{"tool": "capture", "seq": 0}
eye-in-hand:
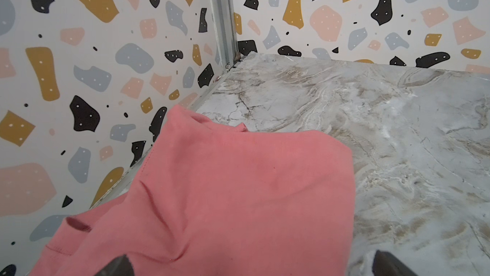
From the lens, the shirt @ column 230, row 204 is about 20 cm away.
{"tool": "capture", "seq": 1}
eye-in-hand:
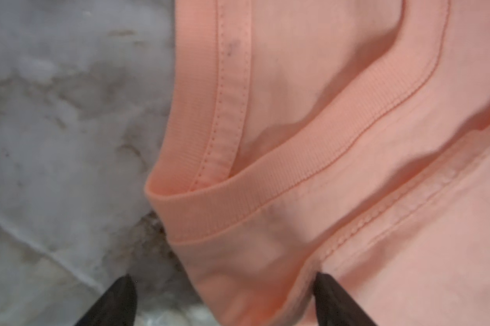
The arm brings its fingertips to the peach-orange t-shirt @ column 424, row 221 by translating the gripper 8 cm right, 2 cm up and 1 cm forward.
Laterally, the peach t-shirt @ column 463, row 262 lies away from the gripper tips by 10 cm right.
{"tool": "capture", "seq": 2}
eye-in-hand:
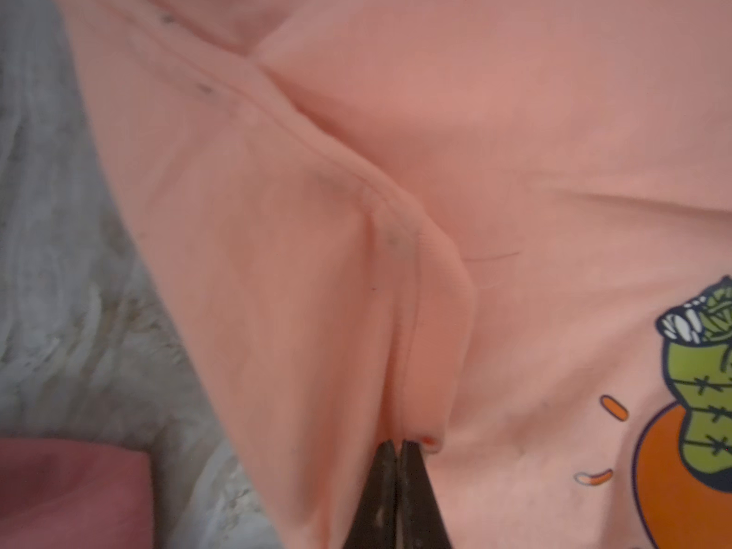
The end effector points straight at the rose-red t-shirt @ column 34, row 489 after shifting 11 cm left and 1 cm down.
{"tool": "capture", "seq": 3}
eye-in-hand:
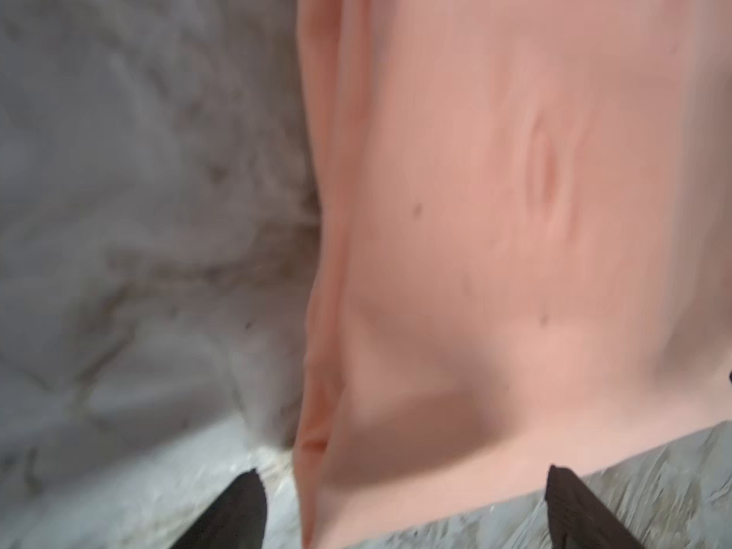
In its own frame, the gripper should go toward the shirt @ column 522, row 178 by 3 cm right and 6 cm up.
